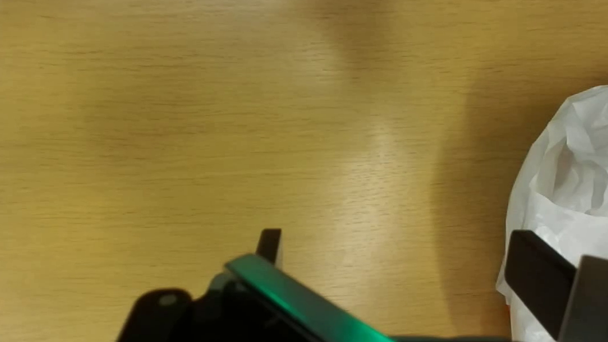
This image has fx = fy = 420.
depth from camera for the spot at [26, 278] 14.2 inches
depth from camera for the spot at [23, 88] 13.1 inches
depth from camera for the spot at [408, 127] 13.3 inches
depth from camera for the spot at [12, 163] 13.5 inches
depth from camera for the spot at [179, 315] 3.8 inches
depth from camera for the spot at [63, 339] 14.5 inches
